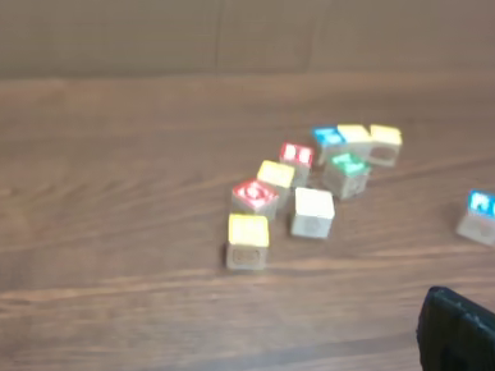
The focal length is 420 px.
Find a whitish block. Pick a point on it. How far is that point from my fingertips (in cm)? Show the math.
Where the fingertips would meet: pixel (191, 308), depth: about 9.5 cm
Whitish block: pixel (247, 248), depth: about 31.2 cm
Ahead = object depth - fingertip depth = 31.2 - 9.5 = 21.7 cm
Right of the fingertips: about 4.0 cm
Down from the fingertips: about 3.2 cm
Straight-line distance = sqrt(ahead^2 + right^2 + down^2) = sqrt(21.7^2 + 4.0^2 + 3.2^2) = 22.3 cm
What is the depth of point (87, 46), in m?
0.59
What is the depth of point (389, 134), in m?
0.45
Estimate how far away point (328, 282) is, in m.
0.32
